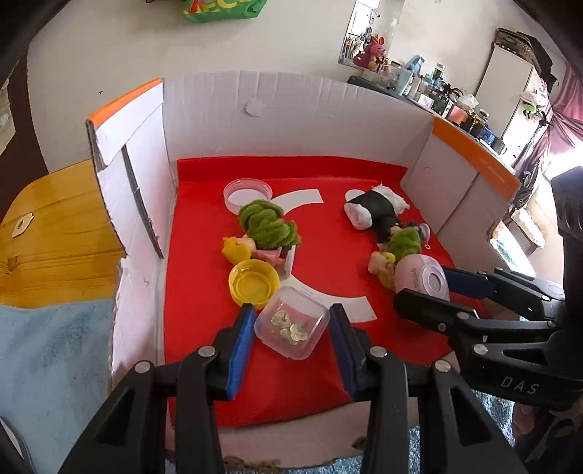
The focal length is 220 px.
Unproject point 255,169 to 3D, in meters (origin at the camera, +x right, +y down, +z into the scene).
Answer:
(-0.034, -0.077, 0.194)

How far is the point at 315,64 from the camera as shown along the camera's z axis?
2.661ft

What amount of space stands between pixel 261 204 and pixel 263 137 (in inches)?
2.92

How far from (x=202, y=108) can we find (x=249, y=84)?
4.1cm

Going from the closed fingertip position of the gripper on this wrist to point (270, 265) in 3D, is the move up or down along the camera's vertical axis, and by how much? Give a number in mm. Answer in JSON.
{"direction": "up", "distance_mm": 27}

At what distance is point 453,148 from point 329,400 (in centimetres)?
24.3

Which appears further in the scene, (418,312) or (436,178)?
(436,178)

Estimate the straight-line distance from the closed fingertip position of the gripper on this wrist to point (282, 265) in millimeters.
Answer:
29

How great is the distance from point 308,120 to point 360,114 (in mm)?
51

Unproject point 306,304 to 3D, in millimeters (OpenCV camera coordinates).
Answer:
(8, 28, 119)

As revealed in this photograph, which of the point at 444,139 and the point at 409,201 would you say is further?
the point at 409,201

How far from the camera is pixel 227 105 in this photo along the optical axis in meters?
0.14

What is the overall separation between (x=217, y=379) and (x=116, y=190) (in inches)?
3.57

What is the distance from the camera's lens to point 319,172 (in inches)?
8.46

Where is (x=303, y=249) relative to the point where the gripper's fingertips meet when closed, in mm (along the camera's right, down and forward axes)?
(8, -37, 33)

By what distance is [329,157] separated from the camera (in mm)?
205

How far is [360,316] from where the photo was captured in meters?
0.14

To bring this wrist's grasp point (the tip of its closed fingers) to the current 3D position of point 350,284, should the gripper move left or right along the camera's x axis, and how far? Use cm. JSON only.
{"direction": "right", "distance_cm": 4.1}

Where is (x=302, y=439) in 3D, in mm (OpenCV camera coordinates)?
(5, 91, 81)

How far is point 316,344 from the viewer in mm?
120

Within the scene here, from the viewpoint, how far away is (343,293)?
0.15m

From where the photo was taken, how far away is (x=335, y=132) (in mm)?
185

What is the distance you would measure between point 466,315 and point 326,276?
3.76 inches

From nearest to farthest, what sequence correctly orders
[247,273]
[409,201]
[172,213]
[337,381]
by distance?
[337,381], [247,273], [172,213], [409,201]

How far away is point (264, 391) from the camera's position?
99 millimetres

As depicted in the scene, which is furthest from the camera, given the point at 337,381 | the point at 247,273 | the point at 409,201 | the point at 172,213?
the point at 409,201
